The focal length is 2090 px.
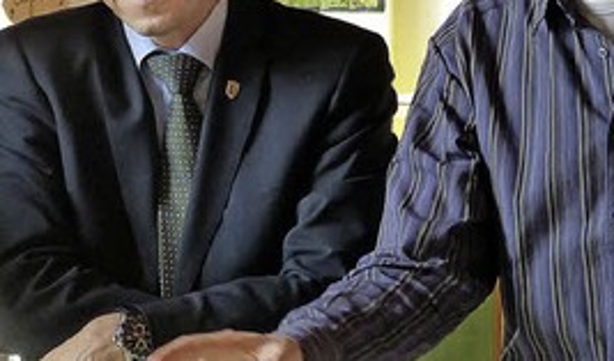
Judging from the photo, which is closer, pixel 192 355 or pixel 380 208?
pixel 192 355

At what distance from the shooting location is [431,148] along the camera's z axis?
2.18 meters

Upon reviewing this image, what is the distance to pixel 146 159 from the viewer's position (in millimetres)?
2371

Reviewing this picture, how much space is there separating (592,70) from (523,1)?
0.11 metres

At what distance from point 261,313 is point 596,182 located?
1.42ft

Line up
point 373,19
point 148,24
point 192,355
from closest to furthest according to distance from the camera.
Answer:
point 192,355, point 148,24, point 373,19

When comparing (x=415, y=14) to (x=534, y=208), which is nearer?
(x=534, y=208)

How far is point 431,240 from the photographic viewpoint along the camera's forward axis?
7.04ft

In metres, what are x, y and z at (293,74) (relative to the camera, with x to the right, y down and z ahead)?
(-0.02, -0.12, 2.39)

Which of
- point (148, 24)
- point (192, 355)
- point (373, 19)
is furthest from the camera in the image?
point (373, 19)

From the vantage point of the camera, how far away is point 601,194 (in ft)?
6.81

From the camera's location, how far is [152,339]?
7.24ft

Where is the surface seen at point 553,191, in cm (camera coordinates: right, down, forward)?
(25, 1, 210)

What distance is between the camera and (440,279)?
2.16 metres

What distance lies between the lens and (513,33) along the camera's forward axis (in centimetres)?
215

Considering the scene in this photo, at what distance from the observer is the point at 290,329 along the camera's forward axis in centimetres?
208

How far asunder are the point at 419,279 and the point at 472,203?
10 centimetres

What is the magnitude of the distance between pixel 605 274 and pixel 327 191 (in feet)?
1.32

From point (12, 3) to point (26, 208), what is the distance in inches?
140

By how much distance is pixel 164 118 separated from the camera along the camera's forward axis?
94.7 inches

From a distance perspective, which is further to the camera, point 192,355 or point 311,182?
point 311,182

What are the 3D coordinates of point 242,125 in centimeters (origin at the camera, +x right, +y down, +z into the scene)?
(-7, -6, 237)

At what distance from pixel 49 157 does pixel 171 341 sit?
393 mm
